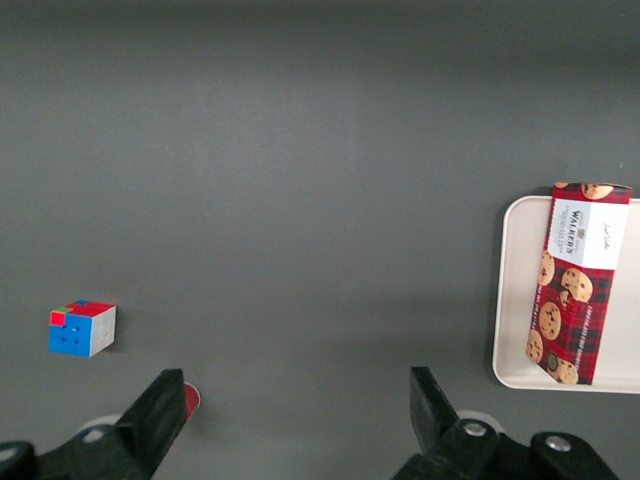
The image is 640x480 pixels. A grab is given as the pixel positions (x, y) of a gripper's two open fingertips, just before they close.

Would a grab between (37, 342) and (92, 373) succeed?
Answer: No

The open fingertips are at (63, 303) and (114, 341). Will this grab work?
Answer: Yes

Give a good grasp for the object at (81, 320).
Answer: [[61, 305], [113, 341]]

